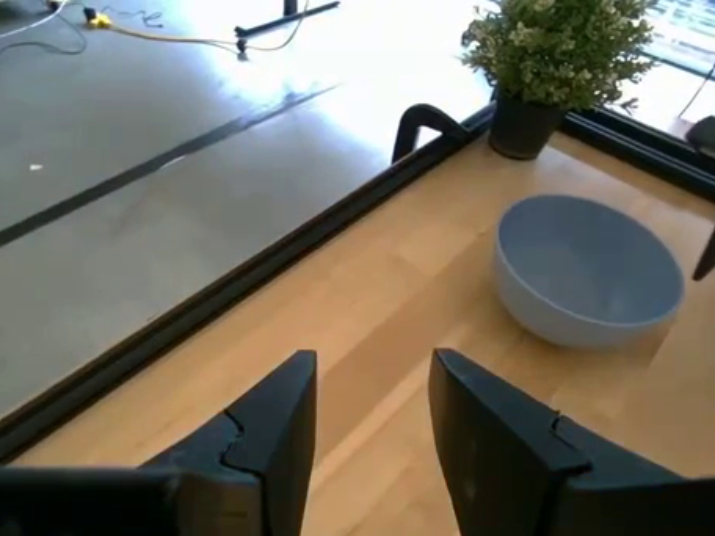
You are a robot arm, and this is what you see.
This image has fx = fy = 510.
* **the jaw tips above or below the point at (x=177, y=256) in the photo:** below
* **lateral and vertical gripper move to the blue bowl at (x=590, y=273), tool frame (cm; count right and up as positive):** [23.2, -9.2]
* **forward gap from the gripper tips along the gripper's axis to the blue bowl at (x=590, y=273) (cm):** 34.8
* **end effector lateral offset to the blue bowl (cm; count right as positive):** 23.2
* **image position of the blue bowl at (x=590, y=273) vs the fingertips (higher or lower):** higher
